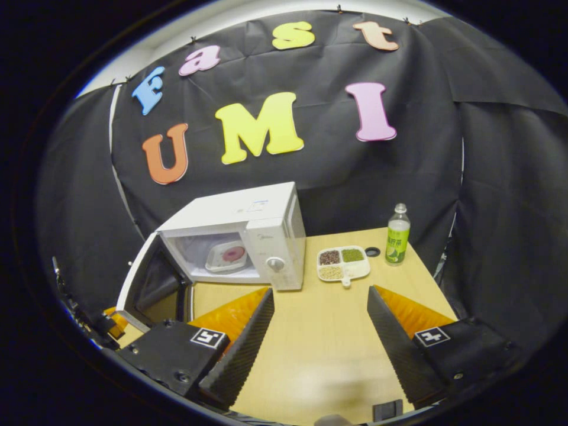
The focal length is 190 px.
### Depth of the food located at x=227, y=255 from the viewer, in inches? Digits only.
25.3

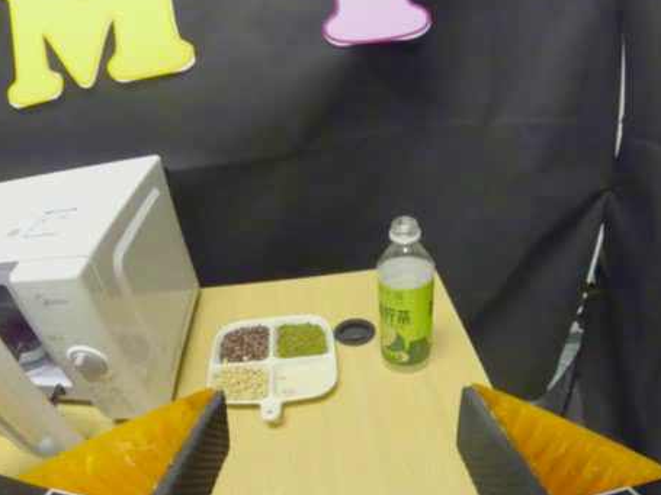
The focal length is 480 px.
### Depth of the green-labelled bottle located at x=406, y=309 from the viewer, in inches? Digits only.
18.7

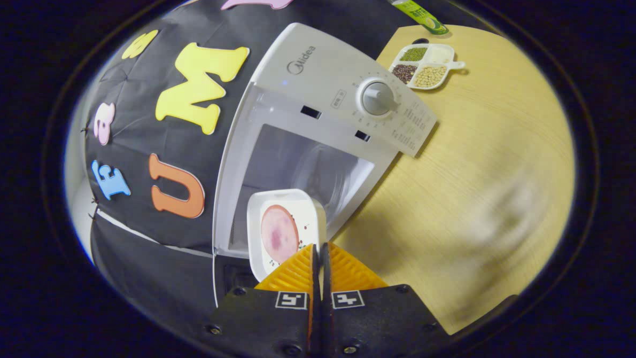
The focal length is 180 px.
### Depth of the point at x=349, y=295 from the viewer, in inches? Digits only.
2.4

